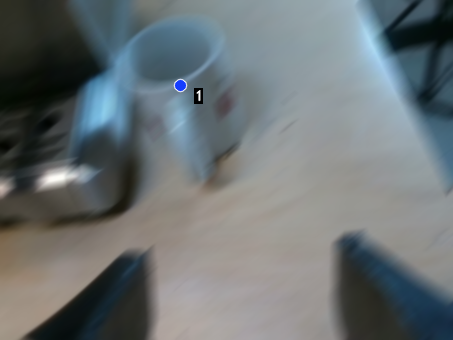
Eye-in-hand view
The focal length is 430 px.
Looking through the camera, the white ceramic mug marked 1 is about 31.8 centimeters away.
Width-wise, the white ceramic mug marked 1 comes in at 7.7 centimeters.
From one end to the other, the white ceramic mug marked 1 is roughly 12.4 centimeters.
